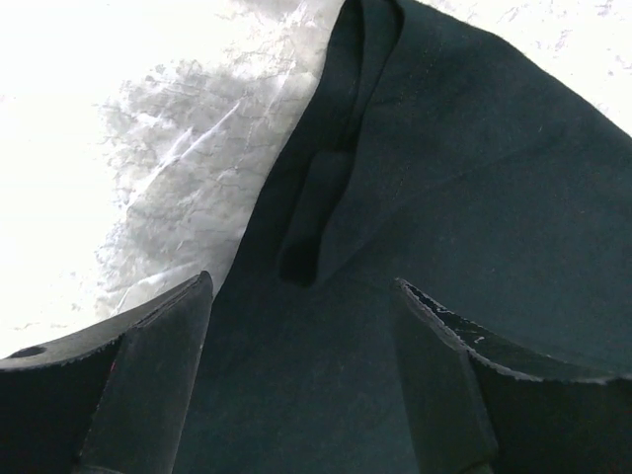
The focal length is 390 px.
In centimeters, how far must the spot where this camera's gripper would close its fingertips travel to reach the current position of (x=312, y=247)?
3.4

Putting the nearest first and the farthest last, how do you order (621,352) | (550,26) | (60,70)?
(60,70) < (550,26) < (621,352)

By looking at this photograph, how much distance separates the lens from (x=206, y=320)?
0.14 meters

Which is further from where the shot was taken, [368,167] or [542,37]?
[542,37]

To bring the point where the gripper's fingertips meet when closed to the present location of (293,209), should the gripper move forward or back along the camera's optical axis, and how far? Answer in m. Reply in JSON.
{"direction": "forward", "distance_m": 0.024}

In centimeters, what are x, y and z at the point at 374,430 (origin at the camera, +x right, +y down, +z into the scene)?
(3.9, 12.3, 24.7)

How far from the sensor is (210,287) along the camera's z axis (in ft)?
0.49

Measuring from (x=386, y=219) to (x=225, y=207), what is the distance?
78 millimetres

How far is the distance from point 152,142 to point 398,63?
106 mm

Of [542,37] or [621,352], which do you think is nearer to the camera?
[542,37]

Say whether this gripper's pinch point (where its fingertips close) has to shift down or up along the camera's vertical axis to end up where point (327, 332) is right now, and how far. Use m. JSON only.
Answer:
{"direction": "down", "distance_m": 0.032}

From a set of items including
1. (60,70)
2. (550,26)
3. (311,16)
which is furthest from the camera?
(550,26)

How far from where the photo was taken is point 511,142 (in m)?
0.19

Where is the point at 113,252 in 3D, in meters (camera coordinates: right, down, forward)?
(-0.084, 0.005, 0.160)

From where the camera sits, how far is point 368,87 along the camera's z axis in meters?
0.16

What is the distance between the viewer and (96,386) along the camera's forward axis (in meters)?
0.07

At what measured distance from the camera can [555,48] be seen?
20.1 cm

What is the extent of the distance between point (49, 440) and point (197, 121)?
0.12 metres

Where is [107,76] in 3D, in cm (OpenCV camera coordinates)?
(-7.6, -6.0, 14.0)

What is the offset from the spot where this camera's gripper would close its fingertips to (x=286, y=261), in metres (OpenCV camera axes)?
(-0.007, -0.008, 0.032)

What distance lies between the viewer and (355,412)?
0.24m

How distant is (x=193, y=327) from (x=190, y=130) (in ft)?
0.26

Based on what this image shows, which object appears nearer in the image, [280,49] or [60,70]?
[60,70]

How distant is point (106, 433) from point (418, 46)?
168 millimetres

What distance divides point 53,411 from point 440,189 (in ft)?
0.59

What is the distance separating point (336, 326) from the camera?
0.687 ft

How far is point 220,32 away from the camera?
14.8 cm
